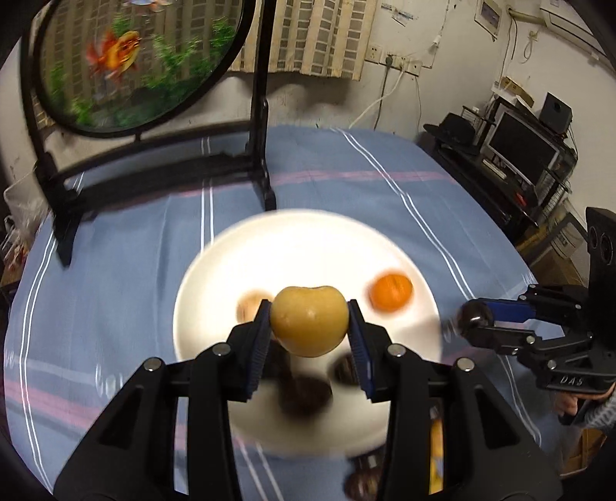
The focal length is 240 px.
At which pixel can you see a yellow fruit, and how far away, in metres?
(308, 326), 0.096 metres

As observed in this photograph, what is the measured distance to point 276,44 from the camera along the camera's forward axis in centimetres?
59.2

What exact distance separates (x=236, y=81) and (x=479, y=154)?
1.194 metres

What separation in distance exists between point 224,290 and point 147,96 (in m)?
0.255

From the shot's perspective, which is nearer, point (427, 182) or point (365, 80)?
point (427, 182)

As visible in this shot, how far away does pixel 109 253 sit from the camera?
0.232 meters

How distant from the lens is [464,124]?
871 millimetres

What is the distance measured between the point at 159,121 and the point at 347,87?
35.83 inches

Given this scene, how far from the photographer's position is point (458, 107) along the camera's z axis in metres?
1.054

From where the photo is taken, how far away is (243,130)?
291mm

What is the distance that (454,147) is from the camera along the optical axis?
2.947 ft

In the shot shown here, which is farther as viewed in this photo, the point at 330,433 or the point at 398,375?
the point at 330,433

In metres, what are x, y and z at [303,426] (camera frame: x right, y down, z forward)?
(-0.003, 0.147, 0.150)

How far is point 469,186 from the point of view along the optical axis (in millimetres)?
892

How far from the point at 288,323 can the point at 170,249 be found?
0.739ft

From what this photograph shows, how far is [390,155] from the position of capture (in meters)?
0.462

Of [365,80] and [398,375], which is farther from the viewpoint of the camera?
[365,80]

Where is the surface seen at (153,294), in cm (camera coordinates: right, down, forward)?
(-16.7, 5.4, 21.2)
